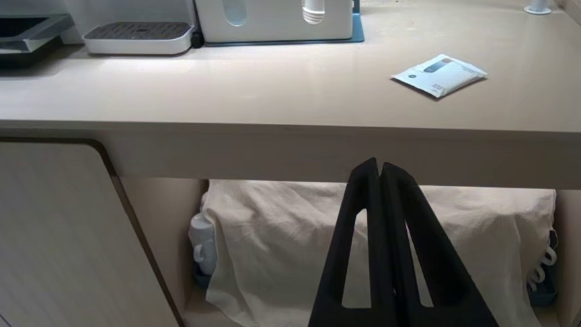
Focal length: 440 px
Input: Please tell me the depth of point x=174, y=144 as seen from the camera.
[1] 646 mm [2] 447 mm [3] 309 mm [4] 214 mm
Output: 1
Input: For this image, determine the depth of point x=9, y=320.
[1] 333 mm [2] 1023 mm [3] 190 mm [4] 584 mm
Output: 2
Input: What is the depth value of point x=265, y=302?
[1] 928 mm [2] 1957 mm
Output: 1
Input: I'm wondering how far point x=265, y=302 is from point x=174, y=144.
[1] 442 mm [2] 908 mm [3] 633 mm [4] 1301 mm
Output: 1
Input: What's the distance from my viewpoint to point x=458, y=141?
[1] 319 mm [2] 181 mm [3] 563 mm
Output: 3
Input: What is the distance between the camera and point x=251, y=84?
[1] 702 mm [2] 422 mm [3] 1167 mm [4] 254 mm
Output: 1
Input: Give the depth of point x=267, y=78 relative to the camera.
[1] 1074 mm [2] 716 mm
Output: 2
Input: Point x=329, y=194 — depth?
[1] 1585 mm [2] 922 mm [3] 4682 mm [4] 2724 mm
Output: 2
